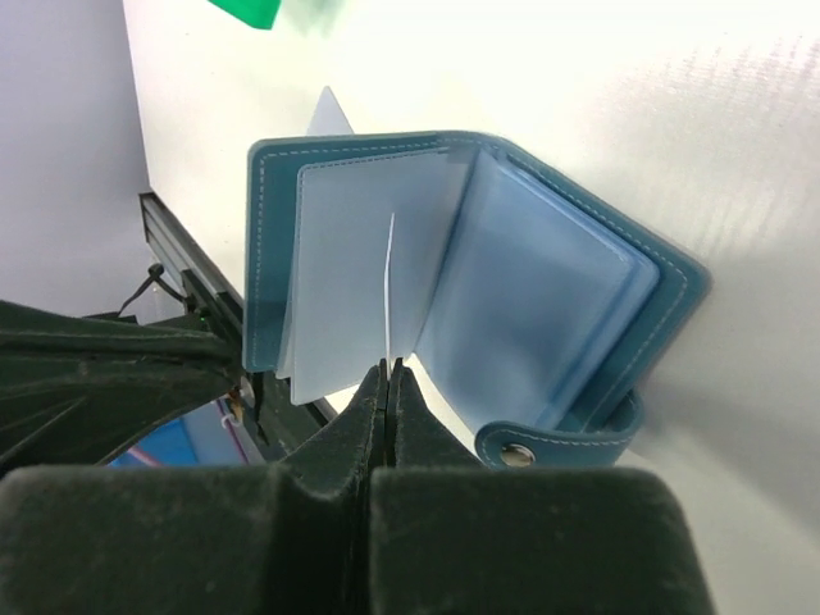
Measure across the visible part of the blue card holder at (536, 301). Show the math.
Real span ~ 11.9 cm
Opposite edges: (248, 221), (656, 354)
Span in the image = sqrt((656 - 248)**2 + (354 - 221)**2) = 429 px
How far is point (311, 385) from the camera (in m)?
0.187
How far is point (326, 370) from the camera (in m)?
0.187
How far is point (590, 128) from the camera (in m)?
0.139
